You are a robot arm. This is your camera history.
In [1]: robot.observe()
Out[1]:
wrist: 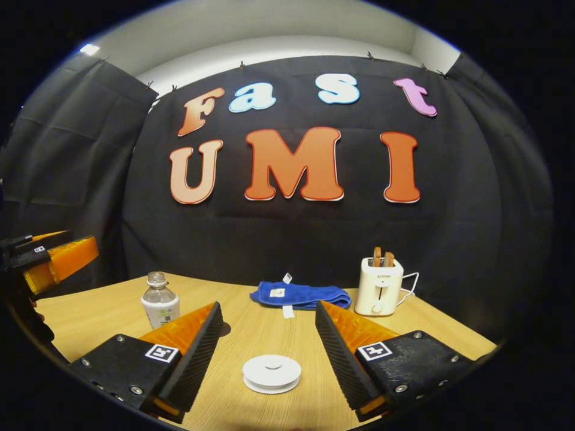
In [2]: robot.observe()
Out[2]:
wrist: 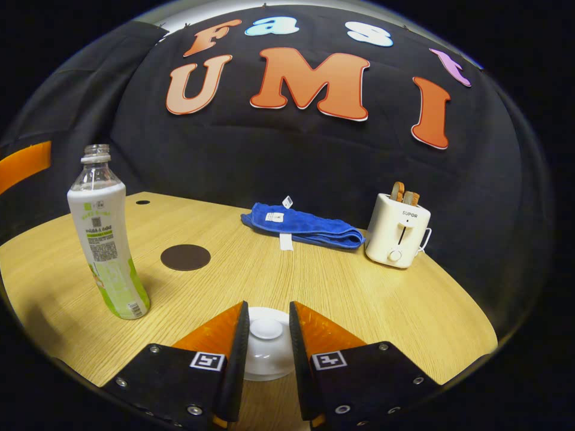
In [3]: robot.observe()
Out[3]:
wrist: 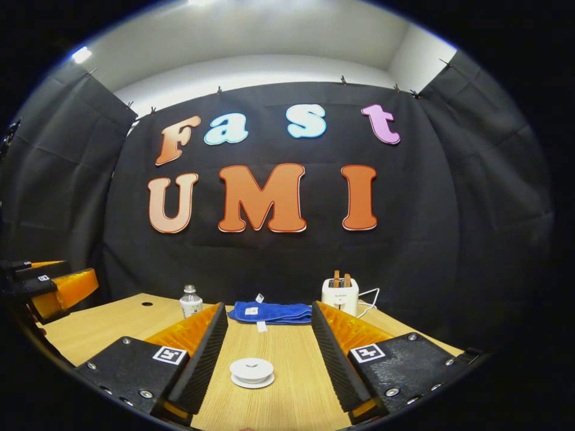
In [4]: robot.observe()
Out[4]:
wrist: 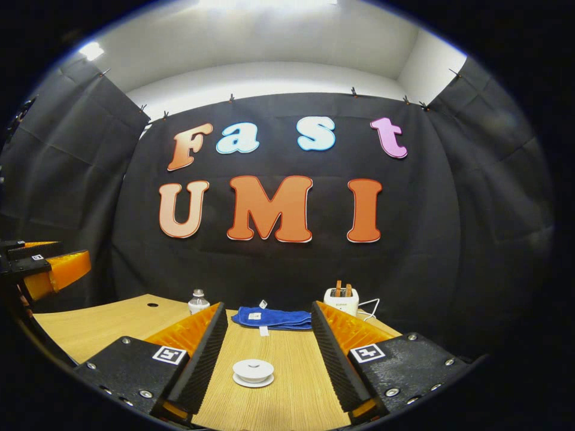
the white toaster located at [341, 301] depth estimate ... 51.4 cm
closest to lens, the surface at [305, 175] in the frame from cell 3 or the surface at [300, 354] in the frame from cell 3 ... the surface at [300, 354] in the frame from cell 3
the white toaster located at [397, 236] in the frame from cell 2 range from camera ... 33.5 cm
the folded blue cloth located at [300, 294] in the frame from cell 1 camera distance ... 53.0 cm
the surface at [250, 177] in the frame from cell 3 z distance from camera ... 75.2 cm
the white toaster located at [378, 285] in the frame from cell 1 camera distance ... 39.4 cm
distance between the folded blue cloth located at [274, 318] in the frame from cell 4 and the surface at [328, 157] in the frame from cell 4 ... 77.8 cm
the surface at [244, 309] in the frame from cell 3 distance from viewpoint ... 61.7 cm
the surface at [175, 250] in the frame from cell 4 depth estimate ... 76.4 cm
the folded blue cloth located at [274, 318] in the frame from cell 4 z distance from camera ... 59.8 cm
